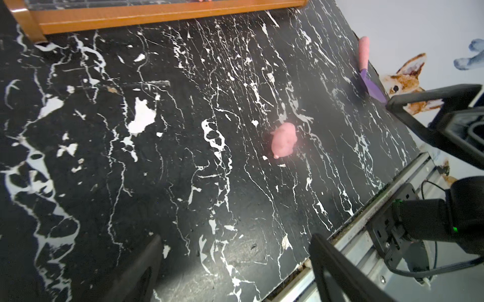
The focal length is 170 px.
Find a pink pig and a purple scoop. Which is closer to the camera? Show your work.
Pink pig: pixel (284, 139), depth ≈ 23.3 cm
Purple scoop: pixel (375, 92), depth ≈ 41.4 cm
Compare the depths: 23.3 < 41.4
Answer: pink pig
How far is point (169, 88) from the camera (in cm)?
21.1
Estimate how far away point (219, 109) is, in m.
0.233
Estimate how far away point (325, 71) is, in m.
0.388
